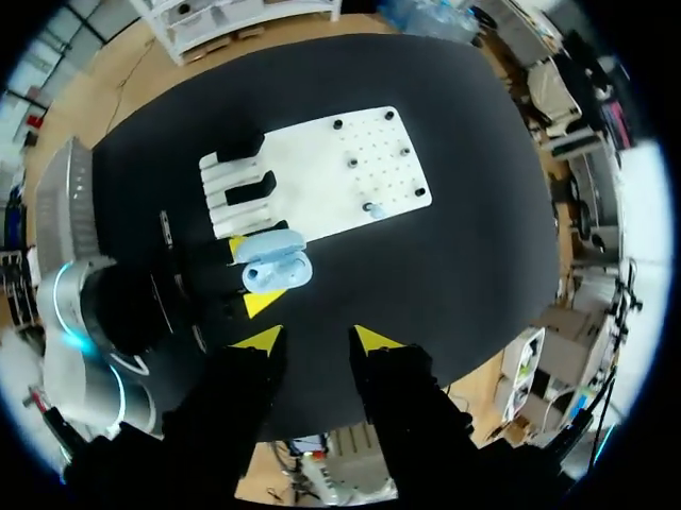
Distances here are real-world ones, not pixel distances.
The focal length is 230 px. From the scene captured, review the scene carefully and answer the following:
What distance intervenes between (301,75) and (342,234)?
259mm

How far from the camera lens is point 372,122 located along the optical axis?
28.0 cm

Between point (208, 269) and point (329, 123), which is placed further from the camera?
point (329, 123)

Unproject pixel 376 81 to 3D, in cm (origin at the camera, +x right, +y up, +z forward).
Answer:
(8.0, 27.0, 28.5)

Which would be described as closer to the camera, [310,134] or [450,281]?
[310,134]

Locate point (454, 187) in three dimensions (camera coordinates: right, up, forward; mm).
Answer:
(198, 94, 300)

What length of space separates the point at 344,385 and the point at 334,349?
70mm

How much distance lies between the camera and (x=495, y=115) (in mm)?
307

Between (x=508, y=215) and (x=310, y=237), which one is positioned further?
(x=508, y=215)

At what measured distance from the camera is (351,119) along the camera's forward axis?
27.7 cm

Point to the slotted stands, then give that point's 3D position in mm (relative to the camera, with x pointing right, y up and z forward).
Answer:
(239, 186), at (-104, 74, 249)

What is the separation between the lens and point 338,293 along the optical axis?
29.2cm

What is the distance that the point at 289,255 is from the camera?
15.2 centimetres

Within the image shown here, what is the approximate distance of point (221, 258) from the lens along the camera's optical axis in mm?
161

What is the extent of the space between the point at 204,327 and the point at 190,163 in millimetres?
239

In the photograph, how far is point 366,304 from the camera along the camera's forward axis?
0.969 ft

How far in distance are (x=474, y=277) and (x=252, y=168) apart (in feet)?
1.217

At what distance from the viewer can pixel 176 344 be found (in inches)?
10.67
